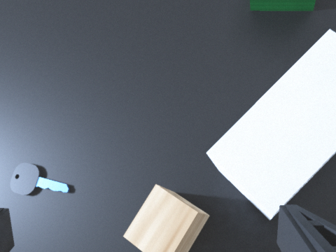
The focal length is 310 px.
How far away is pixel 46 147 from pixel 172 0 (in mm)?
165

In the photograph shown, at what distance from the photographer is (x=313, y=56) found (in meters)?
0.166

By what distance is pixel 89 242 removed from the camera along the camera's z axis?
0.228 meters

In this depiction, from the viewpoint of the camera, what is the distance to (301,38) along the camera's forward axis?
23.1cm

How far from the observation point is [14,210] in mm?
253

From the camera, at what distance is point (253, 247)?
0.198 meters

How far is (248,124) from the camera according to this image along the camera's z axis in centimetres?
16.5

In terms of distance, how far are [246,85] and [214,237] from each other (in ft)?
0.360

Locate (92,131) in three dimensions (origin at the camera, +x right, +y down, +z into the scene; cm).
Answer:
(-6.2, 0.4, 25.6)

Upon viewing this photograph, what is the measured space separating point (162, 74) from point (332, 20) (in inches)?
5.21

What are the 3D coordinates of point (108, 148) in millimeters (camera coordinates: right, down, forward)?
(-46, 17, 247)

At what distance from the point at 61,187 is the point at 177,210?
111 mm

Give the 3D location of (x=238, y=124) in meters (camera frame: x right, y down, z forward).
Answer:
(0.038, -0.001, 0.166)

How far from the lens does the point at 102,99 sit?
263mm

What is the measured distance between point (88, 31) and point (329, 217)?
0.799ft

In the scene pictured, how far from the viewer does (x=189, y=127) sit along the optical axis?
0.767 feet

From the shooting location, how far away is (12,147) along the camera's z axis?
273mm
